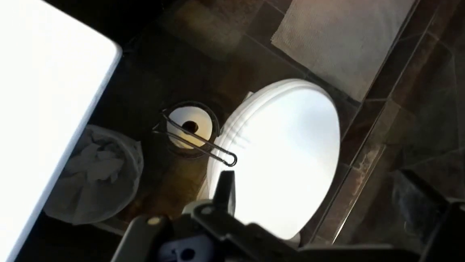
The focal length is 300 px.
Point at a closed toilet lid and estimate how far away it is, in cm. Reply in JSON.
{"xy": [291, 159], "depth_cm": 84.8}
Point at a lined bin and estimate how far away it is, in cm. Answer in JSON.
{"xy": [97, 179], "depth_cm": 97.2}
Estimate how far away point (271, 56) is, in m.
1.189
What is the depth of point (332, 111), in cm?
86.8
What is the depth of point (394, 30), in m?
1.304
